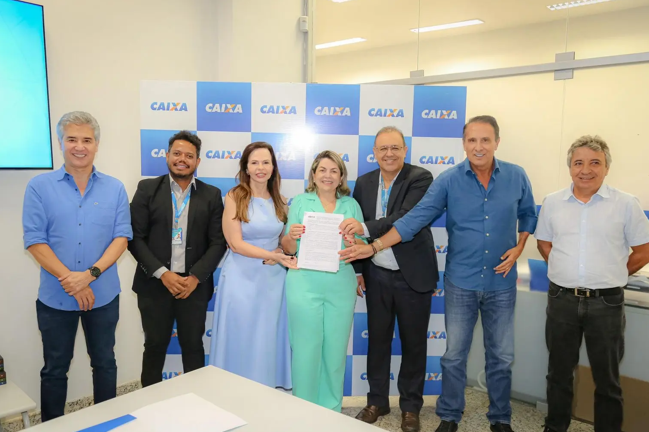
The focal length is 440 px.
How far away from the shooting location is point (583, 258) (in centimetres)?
273

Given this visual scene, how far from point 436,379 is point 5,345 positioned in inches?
128

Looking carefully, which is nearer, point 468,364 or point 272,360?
point 272,360

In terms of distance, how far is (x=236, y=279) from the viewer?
3013mm

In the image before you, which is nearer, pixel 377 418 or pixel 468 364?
pixel 377 418

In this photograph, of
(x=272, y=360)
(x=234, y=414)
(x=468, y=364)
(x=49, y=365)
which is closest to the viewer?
(x=234, y=414)

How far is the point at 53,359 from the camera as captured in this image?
2.58 m

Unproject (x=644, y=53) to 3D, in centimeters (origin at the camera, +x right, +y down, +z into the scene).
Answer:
(239, -121, 328)

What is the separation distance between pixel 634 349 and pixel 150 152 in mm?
3891

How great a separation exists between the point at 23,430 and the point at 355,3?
499 cm

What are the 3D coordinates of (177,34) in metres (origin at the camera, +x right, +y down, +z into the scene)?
(-1.39, -1.72, 4.18)

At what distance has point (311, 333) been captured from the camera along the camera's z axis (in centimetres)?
288

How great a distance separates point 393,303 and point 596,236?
1.36 meters

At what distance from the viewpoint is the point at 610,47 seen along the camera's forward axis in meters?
3.45

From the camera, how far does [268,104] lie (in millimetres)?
3551

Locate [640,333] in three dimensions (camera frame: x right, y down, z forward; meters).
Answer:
(2.24, 0.83, 3.13)

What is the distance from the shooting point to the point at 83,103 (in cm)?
351

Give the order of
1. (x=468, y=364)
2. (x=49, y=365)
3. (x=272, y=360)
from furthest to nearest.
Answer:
1. (x=468, y=364)
2. (x=272, y=360)
3. (x=49, y=365)

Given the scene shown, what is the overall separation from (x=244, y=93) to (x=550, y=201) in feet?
7.84

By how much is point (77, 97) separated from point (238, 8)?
1.86m

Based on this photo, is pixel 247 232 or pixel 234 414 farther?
pixel 247 232

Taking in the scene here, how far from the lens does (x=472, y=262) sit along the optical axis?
2.94 metres

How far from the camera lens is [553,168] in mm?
3761
